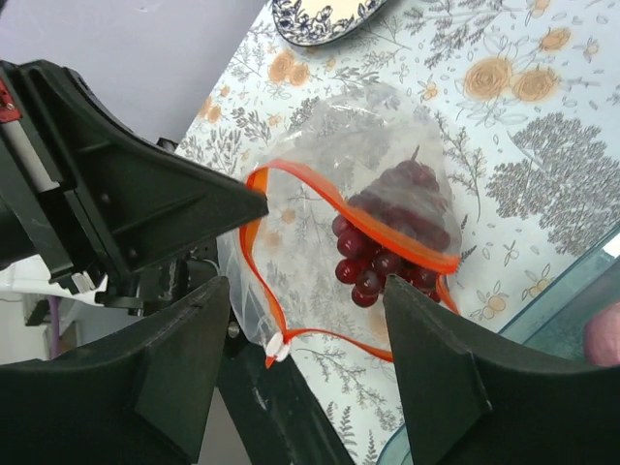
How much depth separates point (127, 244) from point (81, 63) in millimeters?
That's about 341 mm.
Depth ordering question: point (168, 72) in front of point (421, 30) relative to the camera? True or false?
false
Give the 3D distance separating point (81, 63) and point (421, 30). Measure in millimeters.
Somewhere around 460 mm.
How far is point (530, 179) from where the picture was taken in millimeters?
I'd say 302 mm.
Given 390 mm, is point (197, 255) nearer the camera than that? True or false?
false
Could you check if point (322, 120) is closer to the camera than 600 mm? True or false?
true
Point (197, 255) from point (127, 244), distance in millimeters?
I'd say 353 mm.
